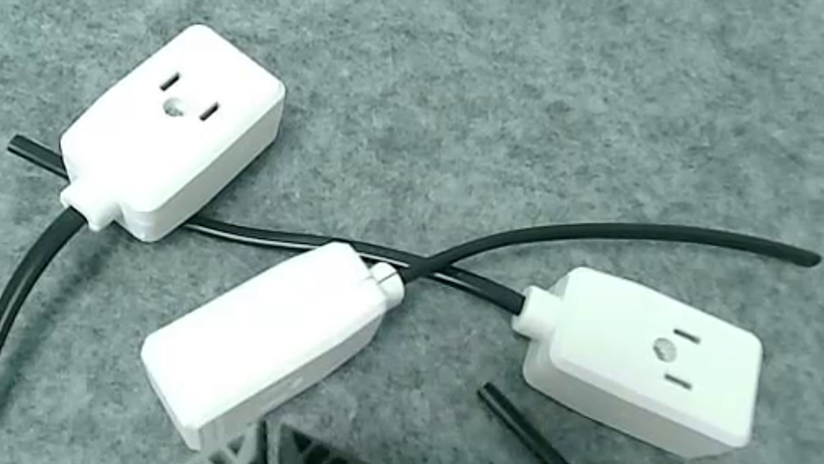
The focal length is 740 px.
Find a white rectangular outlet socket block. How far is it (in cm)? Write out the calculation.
Location: (628, 356)
Endpoints: (522, 311), (754, 411)
Size in pixels = sqrt((754 - 522)^2 + (411 - 311)^2) = 253 px
Actual size ≈ 4.9 cm
Distance = focal length * actual size / size in pixels = 740 * 4.9 / 253 = 14.3 cm
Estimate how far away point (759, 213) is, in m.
0.181
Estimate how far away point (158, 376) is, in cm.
12.3
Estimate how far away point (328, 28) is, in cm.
17.2
